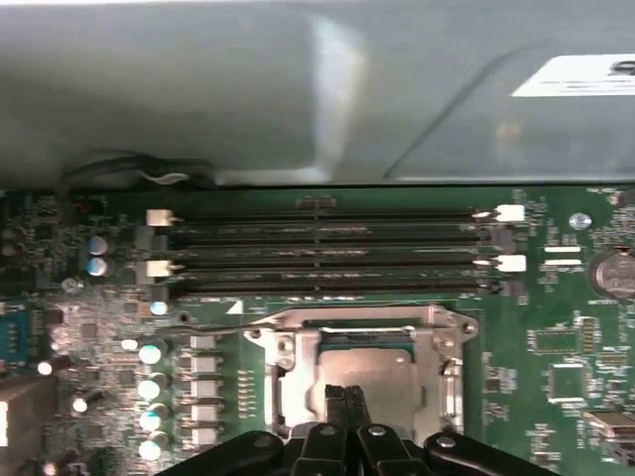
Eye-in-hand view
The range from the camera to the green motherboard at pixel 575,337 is eighteen centimetres.
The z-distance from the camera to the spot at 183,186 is seventeen centimetres.
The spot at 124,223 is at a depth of seventeen centimetres.
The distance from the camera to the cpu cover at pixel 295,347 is seventeen centimetres.
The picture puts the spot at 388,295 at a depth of seventeen centimetres.
